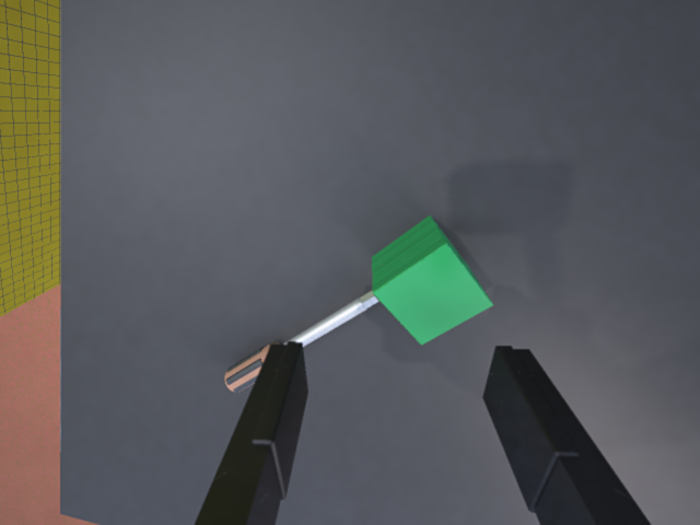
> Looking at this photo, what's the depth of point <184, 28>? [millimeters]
135 mm
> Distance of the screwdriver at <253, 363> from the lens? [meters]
0.203 m
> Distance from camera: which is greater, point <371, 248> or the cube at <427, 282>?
point <371, 248>
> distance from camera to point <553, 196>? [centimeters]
15.8 cm
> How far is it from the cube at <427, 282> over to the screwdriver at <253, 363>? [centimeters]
13.5 cm
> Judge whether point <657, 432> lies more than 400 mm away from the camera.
no
